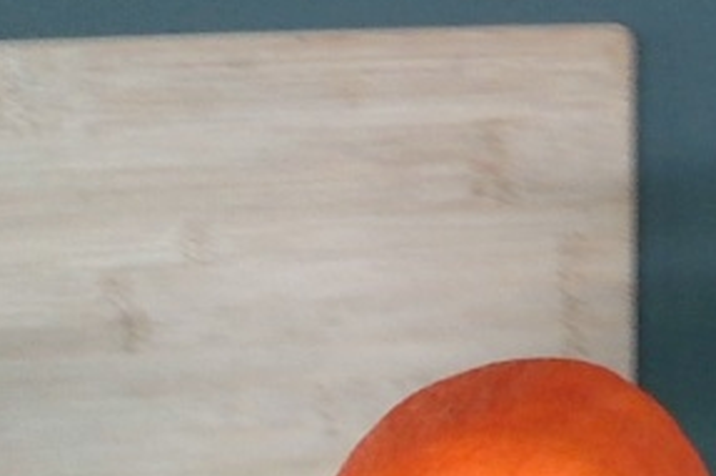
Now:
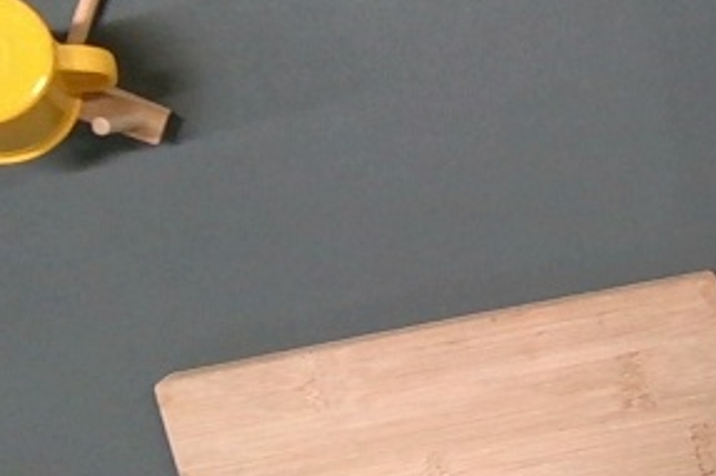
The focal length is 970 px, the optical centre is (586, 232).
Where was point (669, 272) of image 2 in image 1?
[565, 17]
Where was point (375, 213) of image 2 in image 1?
out of view
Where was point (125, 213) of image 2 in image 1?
out of view
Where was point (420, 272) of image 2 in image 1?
out of view
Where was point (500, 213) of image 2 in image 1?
out of view
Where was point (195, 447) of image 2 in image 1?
out of view
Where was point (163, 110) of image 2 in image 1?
out of view
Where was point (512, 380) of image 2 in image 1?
[319, 132]
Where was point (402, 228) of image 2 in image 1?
out of view
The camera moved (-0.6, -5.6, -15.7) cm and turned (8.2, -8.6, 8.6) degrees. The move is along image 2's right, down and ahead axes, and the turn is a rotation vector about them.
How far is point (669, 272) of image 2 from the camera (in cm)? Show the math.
In image 1: (565, 17)
Lens distortion: small
Corrected for the turn = (565, 17) rotated by (-8.2, 8.6, -8.6) degrees = (689, 153)
Parallax in y = 153 - 272 = -119 px
Pixels from centre = 153 - 232 = -79 px
Depth = (focal length · move down - pixels from centre · move ahead) / parallax = (970 · (-5.6) - (-79) · (-15.7)) / (-119) = (-5432 - 1240.3) / (-119) = -6672.3 / (-119) = 56.1 cm
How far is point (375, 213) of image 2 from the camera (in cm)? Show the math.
In image 1: out of view, so can't triangulate
Estimated depth ≈ 55.1 cm
